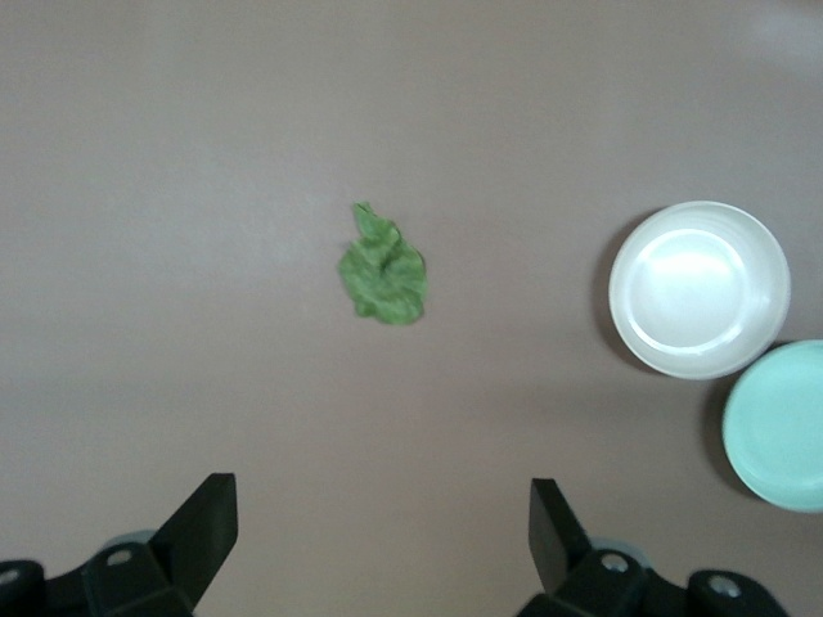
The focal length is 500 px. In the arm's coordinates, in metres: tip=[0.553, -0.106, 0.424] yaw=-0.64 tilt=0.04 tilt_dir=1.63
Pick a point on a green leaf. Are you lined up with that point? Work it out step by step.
Green leaf: at (381, 269)
Where the gripper would land: (417, 346)
Gap right in the image ≈ -0.039 m
Gap up in the image ≈ 0.092 m
Image right, in the arm's axes = (cos(yaw), sin(yaw)) = (cos(-0.64), sin(-0.64)) = (0.802, -0.597)
Image up, in the arm's axes = (-sin(yaw), cos(yaw)) = (0.597, 0.802)
Move = gap right × image right + gap up × image up = -0.039 × (0.802, -0.597) + 0.092 × (0.597, 0.802) = (0.024, 0.097) m
Goal = tip + move = (0.553, -0.106) + (0.024, 0.097) = (0.577, -0.009) m
Length of the move = √(0.024² + 0.097²) = 0.100 m
Lined up (within 0.02 m)? 0.100 ≥ 0.02, so no
